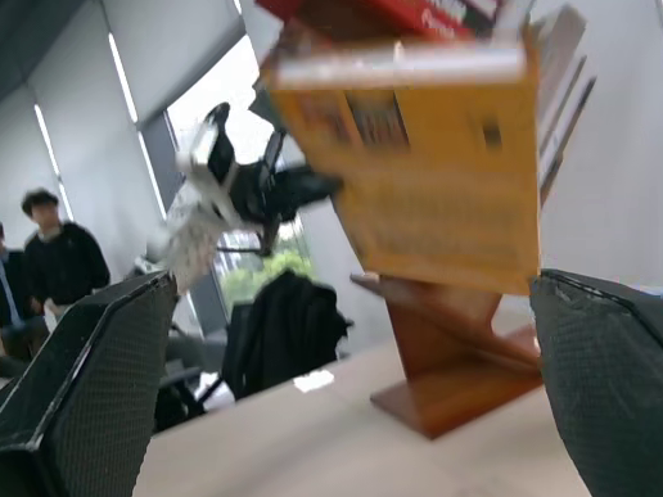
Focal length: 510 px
Of the two, pixel (598, 334) and pixel (414, 12), the one nearest the camera is pixel (598, 334).
The depth at pixel (562, 357) is 9 centimeters.
The estimated depth of pixel (351, 403) from the camera is 70 centimeters.
The camera sees pixel (450, 448) at a depth of 52 centimeters.
From where the picture was taken, pixel (333, 374) is about 84 centimeters away.
The image puts pixel (591, 450) at a depth of 8 centimeters.
The vector from pixel (414, 12) to pixel (333, 374) has a length of 56 centimeters.
